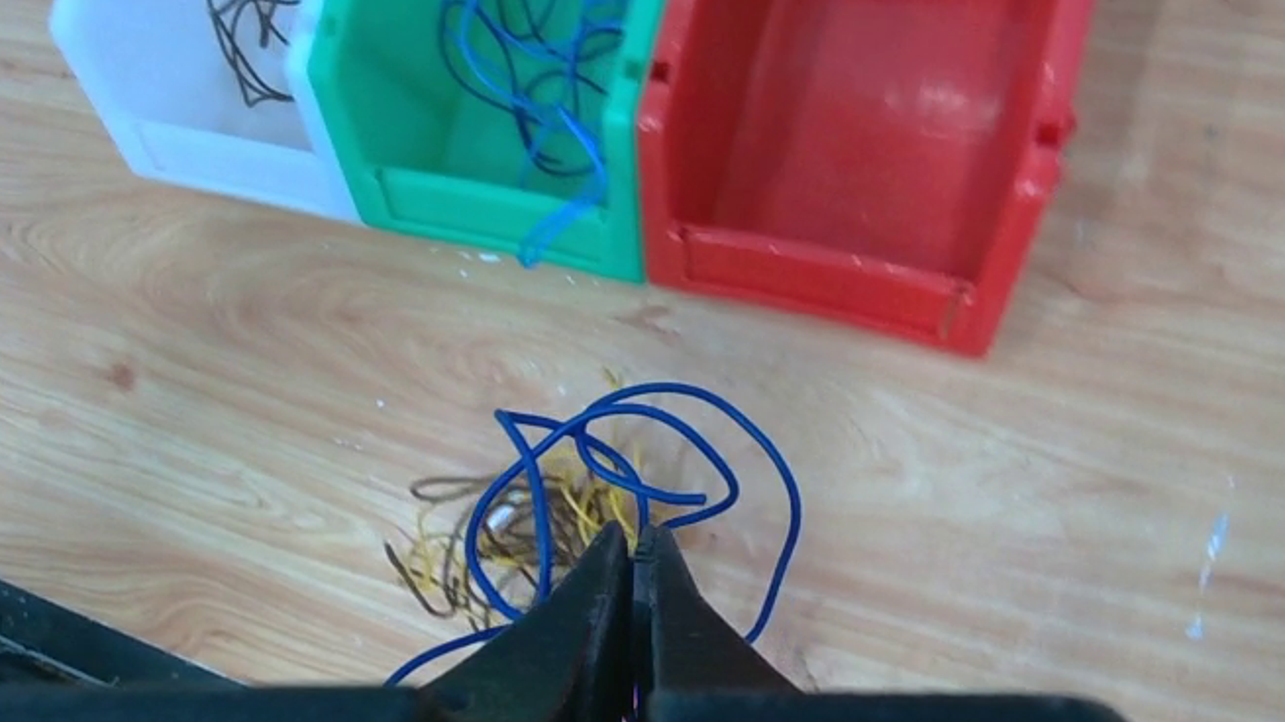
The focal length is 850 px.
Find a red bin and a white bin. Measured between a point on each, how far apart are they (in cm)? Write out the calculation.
Red bin: pixel (856, 101), depth ≈ 31.6 cm
White bin: pixel (210, 144), depth ≈ 34.0 cm
Difference across the image ≈ 25.7 cm
Depth difference = 34.0 - 31.6 = 2.4 cm
Straight-line distance = sqrt(difference across the image^2 + depth difference^2) = sqrt(25.7^2 + 2.4^2) = 25.8 cm
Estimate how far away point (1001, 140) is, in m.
0.293
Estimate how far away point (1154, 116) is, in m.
0.292
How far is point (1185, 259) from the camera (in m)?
0.287
